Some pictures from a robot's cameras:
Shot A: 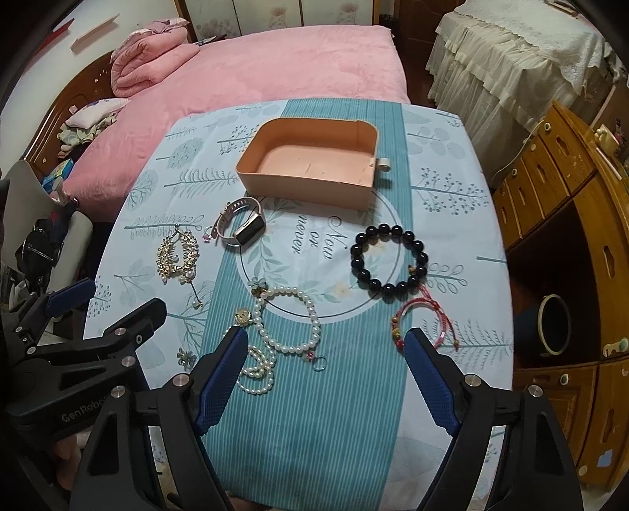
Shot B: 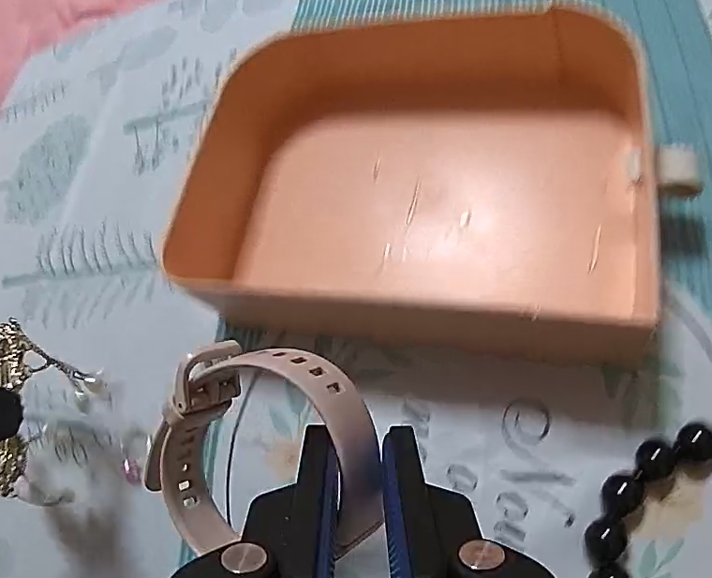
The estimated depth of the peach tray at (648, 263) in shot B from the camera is 16 cm.
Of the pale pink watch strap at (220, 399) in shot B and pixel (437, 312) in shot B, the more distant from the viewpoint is pixel (437, 312) in shot B.
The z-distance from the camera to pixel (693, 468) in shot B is 17 cm.
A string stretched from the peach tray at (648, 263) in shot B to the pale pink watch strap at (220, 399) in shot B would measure 13 cm.
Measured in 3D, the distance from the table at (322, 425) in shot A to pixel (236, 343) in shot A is 18 cm.
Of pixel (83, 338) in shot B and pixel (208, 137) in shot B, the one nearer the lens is pixel (208, 137) in shot B.
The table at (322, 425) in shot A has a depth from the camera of 21 cm.
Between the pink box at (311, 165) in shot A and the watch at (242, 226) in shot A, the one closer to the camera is the watch.
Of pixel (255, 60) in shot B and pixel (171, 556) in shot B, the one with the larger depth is pixel (255, 60) in shot B.
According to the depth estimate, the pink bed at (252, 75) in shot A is 73 cm from the camera.
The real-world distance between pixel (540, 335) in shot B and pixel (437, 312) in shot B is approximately 3 cm.
